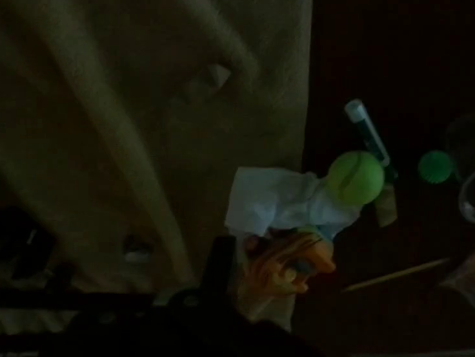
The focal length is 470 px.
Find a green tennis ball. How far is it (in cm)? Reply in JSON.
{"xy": [355, 178], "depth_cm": 51.4}
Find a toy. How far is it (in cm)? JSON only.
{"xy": [288, 264], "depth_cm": 59.3}
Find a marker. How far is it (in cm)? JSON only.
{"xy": [368, 131], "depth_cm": 51.6}
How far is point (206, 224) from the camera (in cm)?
59.5
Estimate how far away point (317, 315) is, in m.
0.761
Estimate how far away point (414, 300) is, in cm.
75.4
